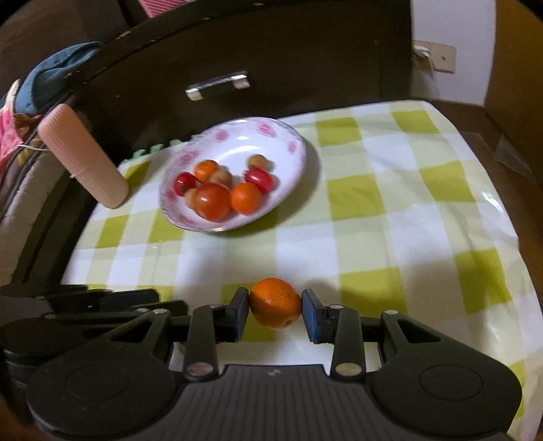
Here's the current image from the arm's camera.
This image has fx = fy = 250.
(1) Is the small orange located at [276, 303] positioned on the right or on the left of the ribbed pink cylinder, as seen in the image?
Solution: right
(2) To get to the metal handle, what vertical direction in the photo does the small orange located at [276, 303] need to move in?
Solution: up
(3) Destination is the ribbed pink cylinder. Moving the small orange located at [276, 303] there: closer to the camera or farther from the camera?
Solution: farther
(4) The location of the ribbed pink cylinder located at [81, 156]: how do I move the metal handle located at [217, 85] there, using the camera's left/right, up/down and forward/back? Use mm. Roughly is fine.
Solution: left 184, down 100 and back 40
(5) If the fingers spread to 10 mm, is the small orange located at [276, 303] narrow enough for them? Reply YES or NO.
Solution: NO.
